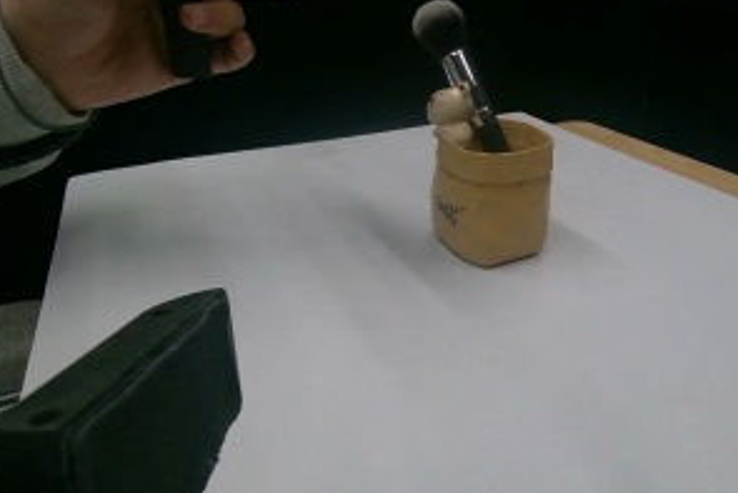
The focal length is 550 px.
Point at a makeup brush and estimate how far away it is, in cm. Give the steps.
Position in the image: (439, 26)
Edges: (426, 3), (500, 125)
Apparent size = √((500 - 426)² + (125 - 3)²) = 143 px
Physical size ≈ 9.0 cm
Depth = focal length × physical size / apparent size = 550 × 9.0 / 143 = 34.6 cm
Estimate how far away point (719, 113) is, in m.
1.360
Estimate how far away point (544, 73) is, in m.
1.345
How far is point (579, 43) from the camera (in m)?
1.373
